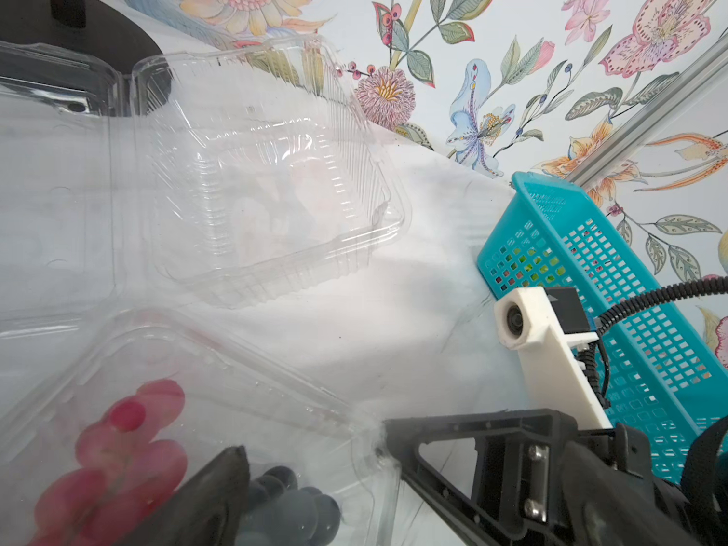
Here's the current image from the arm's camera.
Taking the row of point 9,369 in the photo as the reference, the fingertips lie below it.
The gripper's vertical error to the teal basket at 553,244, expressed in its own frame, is 2.0cm down.
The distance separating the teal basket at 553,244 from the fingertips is 26.6cm.
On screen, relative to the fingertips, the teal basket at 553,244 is higher.
